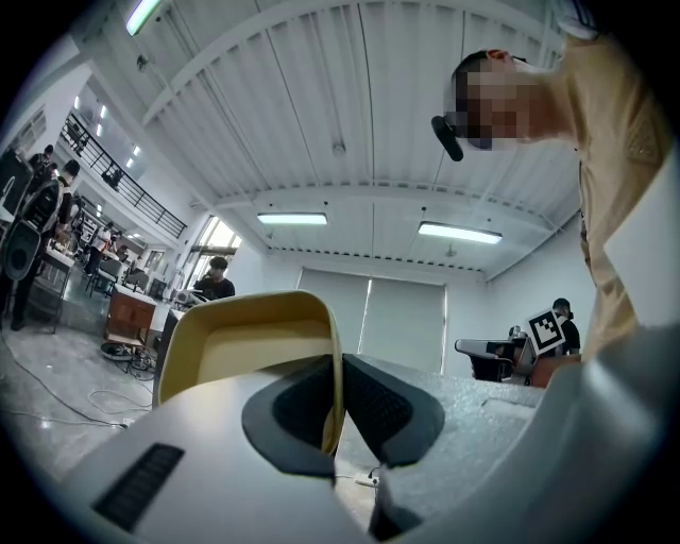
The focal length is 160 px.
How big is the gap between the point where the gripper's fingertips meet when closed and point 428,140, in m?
1.964

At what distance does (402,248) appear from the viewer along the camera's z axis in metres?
3.045

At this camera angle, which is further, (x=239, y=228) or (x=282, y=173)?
(x=239, y=228)

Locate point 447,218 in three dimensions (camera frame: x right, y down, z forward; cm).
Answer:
(159.1, -82.6, 204.2)

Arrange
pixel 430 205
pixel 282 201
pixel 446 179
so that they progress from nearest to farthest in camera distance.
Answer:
pixel 446 179 < pixel 430 205 < pixel 282 201

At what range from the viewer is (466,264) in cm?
306.1

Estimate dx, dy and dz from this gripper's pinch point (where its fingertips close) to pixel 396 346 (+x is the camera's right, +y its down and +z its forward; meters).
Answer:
(1.219, 1.517, 3.079)

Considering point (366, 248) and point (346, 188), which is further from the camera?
point (366, 248)

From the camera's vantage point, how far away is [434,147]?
1.243 metres

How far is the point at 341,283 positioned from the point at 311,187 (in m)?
2.363

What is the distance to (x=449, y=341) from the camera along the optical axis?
2909 mm

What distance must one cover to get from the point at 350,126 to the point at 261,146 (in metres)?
1.092

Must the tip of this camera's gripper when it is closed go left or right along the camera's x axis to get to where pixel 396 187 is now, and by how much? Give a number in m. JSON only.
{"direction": "right", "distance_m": 0.710}

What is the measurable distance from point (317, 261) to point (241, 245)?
254.9 centimetres

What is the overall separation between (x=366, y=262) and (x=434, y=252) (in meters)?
1.487

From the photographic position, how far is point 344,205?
91.52 inches

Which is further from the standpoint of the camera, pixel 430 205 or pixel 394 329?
pixel 394 329

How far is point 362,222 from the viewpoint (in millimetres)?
2605

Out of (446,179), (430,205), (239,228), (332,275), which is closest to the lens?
(446,179)

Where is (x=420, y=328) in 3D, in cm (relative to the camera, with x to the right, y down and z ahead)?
(176.8, 120.5, 322.8)

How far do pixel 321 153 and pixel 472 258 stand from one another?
11.141 feet

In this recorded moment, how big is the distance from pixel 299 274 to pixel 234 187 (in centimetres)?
235.4

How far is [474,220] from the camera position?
6.247 ft

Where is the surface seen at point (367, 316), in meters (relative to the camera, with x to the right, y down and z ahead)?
(0.614, 0.948, 3.536)

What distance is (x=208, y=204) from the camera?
2319mm

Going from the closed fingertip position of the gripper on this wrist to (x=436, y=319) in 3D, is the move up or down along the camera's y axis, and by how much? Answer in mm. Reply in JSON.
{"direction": "down", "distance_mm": 960}

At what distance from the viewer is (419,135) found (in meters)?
1.182
